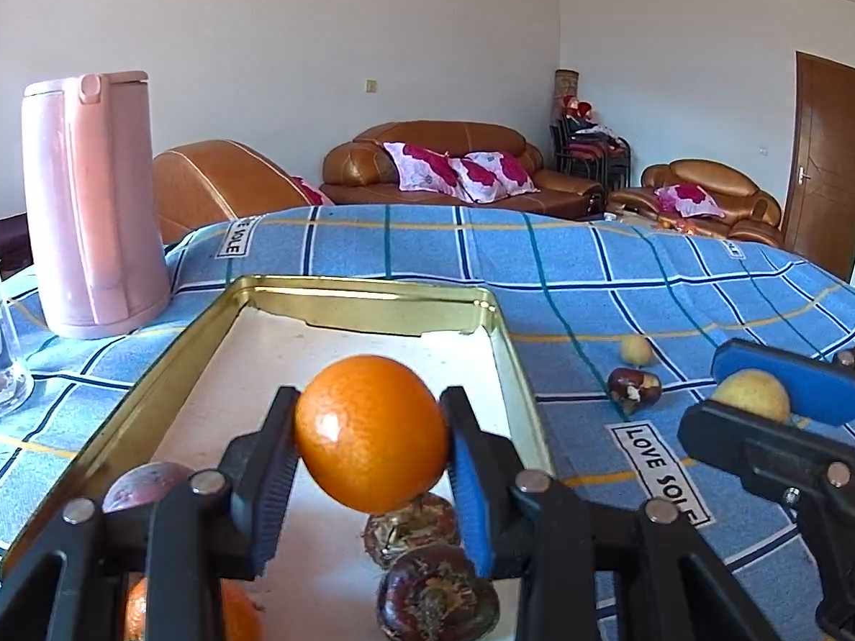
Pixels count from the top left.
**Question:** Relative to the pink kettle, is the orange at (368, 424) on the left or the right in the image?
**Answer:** Right.

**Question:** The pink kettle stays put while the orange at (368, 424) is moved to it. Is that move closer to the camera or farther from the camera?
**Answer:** Farther.

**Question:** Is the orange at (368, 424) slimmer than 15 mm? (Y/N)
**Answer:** N.

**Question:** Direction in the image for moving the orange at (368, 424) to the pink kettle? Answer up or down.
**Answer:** Up.

